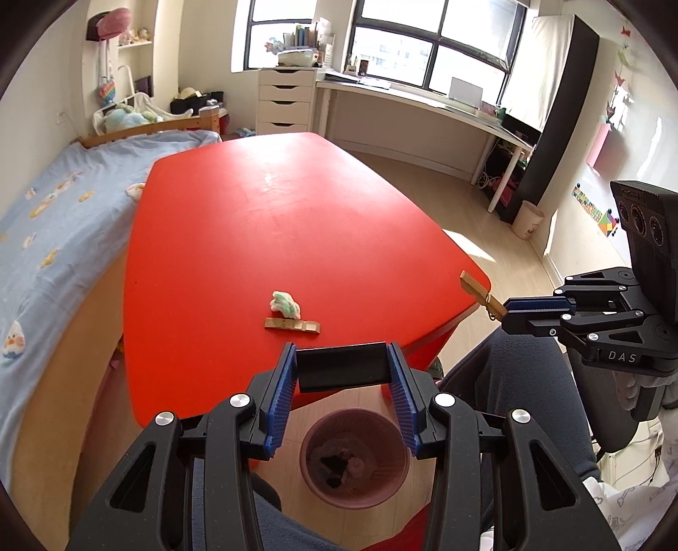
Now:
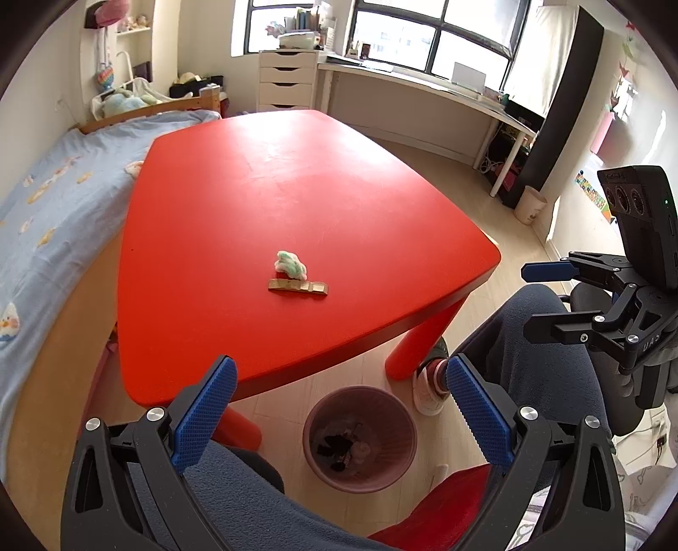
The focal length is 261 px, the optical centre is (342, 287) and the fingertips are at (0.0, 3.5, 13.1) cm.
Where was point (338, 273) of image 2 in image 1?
[330, 312]
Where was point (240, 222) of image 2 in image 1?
[237, 258]
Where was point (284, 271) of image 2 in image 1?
[279, 311]
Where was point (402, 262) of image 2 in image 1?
[392, 299]
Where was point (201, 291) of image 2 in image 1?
[202, 327]
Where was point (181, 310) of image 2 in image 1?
[183, 345]
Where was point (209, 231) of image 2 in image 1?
[208, 266]
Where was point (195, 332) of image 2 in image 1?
[198, 367]
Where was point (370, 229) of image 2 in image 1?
[363, 266]
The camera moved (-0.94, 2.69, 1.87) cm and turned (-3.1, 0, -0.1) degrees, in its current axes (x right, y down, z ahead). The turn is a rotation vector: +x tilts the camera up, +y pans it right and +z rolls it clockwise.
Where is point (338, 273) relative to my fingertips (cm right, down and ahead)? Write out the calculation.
In image 1: (330, 312)
Lens distortion: small
Corrected for the turn = (330, 312) rotated by (3.1, 0, 0.1) degrees = (330, 298)
Disparity in y = 298 − 273 = 25 px
Pixels from centre = 298 − 287 = 11 px
Depth = (focal length × move down − pixels from centre × move ahead) / disparity = (261 × 2.69 − 11 × 1.87) / 25 = (702.09 − 20.57) / 25 = 681.52 / 25 = 27.3 cm
Right of the camera = (x − centre x) × depth / focal length = (338 − 342) × 27.3 / 261 = -0.4 cm
Down from the camera = (y − centre y) × depth / focal length = (273 − 287) × 27.3 / 261 = -1.5 cm
Offset = (right, down, depth) − fingertips = (-0.4, -1.5, 27.3) − (0.0, 3.5, 13.1) = (-0.4, -5.0, 14.2) cm
Between the fingers? no
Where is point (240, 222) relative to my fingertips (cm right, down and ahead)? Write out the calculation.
In image 1: (237, 258)
Lens distortion: too large to triangulate
Depth ≈ 31.0 cm
Right of the camera ≈ -13.1 cm
Down from the camera ≈ -8.3 cm
Offset = (right, down, depth) − fingertips = (-13.1, -8.3, 31.0) − (0.0, 3.5, 13.1) = (-13.1, -11.8, 17.9) cm
Between the fingers? no
